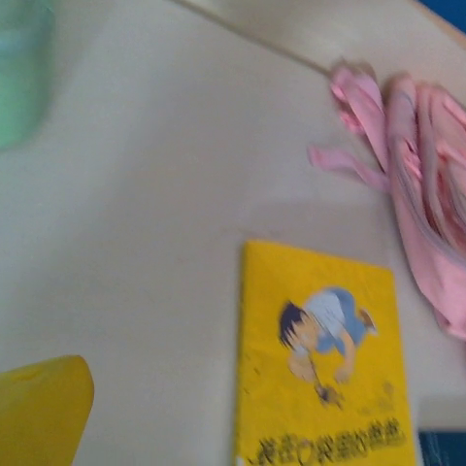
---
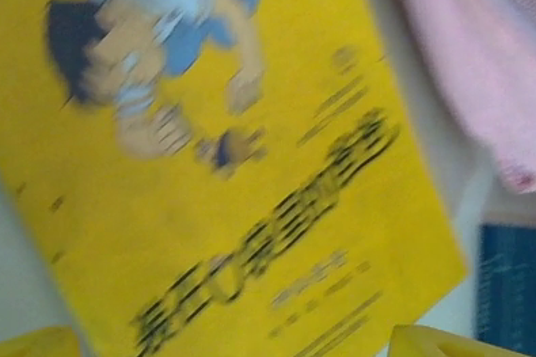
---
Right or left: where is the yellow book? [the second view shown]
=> left
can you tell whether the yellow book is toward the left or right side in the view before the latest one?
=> right
